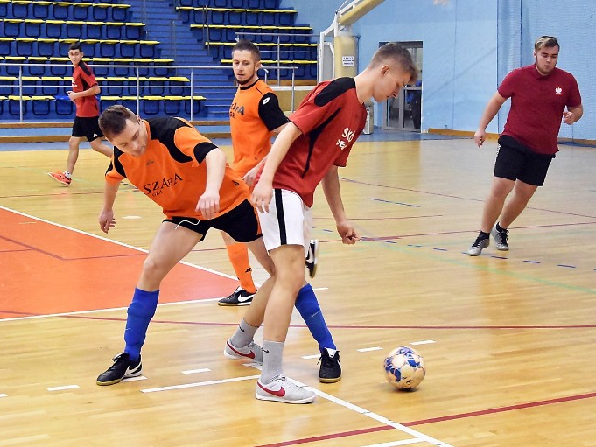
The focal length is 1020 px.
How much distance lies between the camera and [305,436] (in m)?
3.89

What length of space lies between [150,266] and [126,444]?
3.33 feet

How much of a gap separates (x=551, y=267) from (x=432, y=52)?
15892mm

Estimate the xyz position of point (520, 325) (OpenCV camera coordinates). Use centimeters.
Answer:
(125, 58, 571)

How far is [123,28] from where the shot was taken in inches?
935

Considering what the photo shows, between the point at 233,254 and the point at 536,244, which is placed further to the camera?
the point at 536,244

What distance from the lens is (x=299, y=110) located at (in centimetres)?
432

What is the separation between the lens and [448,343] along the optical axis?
532 centimetres

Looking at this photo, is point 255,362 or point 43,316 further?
point 43,316

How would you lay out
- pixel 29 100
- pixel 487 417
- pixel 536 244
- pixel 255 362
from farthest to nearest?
1. pixel 29 100
2. pixel 536 244
3. pixel 255 362
4. pixel 487 417

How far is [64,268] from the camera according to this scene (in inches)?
287

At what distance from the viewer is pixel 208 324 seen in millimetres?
5717

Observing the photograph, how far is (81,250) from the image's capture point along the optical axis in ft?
26.2

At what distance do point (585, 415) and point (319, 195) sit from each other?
8.28 m

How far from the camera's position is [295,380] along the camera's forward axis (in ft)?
15.3

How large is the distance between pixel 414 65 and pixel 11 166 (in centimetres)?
1151

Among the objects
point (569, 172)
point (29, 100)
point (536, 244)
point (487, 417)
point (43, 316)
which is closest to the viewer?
point (487, 417)

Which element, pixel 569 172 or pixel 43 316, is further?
pixel 569 172

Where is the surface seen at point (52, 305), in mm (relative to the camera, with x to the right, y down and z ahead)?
(-1484, 497, 6132)

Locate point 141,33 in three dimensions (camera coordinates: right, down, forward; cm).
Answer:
(-370, -449, 2402)

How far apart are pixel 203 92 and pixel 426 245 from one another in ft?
52.6

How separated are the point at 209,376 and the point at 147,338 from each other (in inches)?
32.2

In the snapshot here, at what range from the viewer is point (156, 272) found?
15.0 feet
